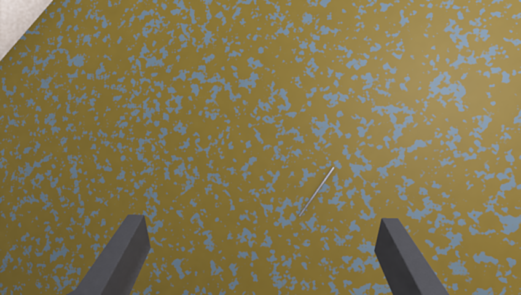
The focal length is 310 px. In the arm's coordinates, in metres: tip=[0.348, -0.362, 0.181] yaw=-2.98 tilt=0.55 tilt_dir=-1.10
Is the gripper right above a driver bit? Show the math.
Driver bit: at (316, 191)
Where the gripper would land: (301, 191)
Error right in the picture ~ 0.020 m
Error up in the picture ~ 0.001 m
Picture right, in the arm's axes = (cos(yaw), sin(yaw)) = (cos(-2.98), sin(-2.98)) = (-0.987, -0.161)
Picture up, in the arm's axes = (-sin(yaw), cos(yaw)) = (0.161, -0.987)
Move = error right * picture right + error up * picture up = 0.020 * (-0.987, -0.161) + 0.001 * (0.161, -0.987) = (-0.020, -0.004) m
New position = tip + move = (0.348, -0.362) + (-0.020, -0.004) = (0.328, -0.366) m
Length of the move = sqrt((-0.020)**2 + (-0.004)**2) = 0.02040 m
Lined up (within 0.02 m)? 0.02040 >= 0.02, so no
